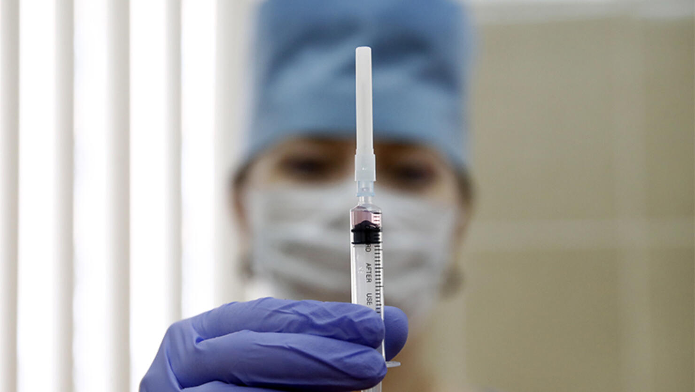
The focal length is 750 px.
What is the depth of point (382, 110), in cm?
50.7
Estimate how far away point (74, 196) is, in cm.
49.4
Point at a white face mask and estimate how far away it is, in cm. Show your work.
Position in the image: (324, 246)
Edge pixels: (251, 238), (450, 254)
Size in pixels = sqrt((450 - 251)^2 + (254 - 238)^2) = 200 px
True size ≈ 13.5 cm
Distance from the camera = focal length * true size / size in pixels = 750 * 13.5 / 200 = 50.6 cm
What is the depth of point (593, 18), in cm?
59.6
